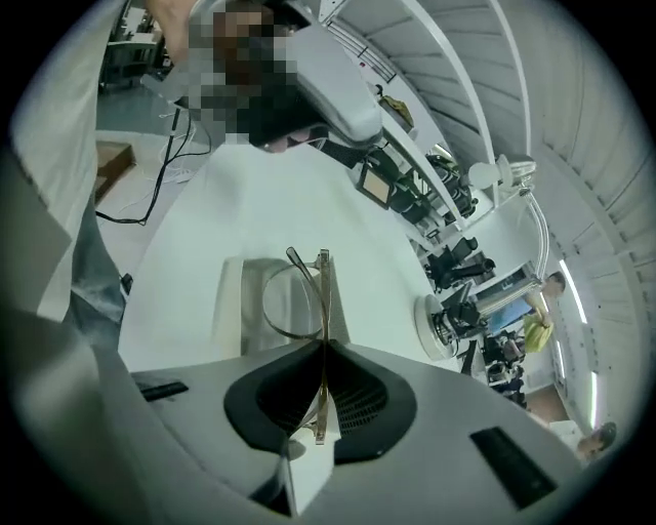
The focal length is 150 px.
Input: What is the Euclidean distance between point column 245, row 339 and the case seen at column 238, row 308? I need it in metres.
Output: 0.027
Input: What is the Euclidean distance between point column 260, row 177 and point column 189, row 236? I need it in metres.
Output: 0.162
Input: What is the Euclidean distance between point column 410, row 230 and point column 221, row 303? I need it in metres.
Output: 1.411
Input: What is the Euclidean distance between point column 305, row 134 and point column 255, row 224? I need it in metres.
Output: 0.120
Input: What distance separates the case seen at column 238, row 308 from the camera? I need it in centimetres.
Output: 11.8
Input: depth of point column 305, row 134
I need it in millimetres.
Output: 99
